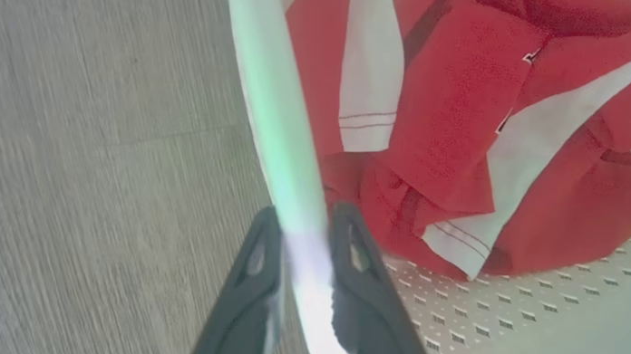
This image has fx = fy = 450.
the spot at pixel (512,143) distance from lens: 21.5 cm
distance from camera to the spot at pixel (163,50): 25.9 cm
range the spot at pixel (102,34) to the spot at pixel (146,306): 16.9 cm
the spot at pixel (102,34) depth from viewpoint: 25.4 cm
distance from camera to the spot at pixel (498,33): 20.0 cm
Euclidean distance the spot at pixel (182,47) to the spot at pixel (586,178): 23.6 cm
